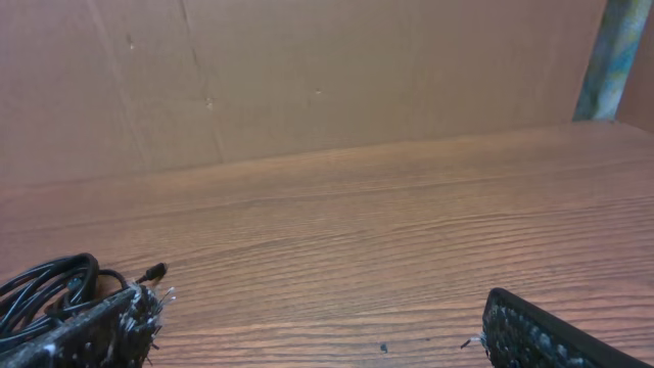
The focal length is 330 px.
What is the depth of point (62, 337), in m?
0.06
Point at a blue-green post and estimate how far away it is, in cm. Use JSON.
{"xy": [613, 51], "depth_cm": 56.6}
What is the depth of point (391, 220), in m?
0.41
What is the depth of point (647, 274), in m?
0.30
